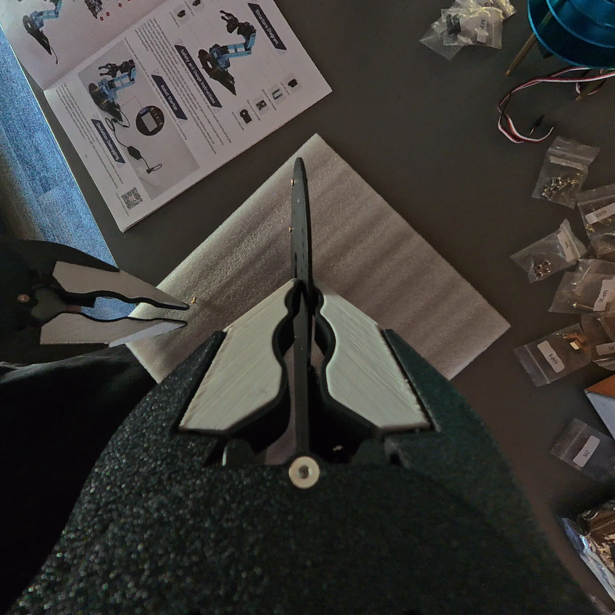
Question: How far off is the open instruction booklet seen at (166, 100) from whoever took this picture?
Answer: 30.0 centimetres

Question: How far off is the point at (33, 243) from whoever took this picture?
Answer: 19.5 centimetres

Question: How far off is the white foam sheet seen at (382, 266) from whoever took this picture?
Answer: 26.7 centimetres

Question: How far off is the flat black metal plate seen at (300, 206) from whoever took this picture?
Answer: 14.1 centimetres

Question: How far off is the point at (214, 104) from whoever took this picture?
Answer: 29.5 centimetres

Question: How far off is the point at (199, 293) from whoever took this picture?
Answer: 28.4 centimetres

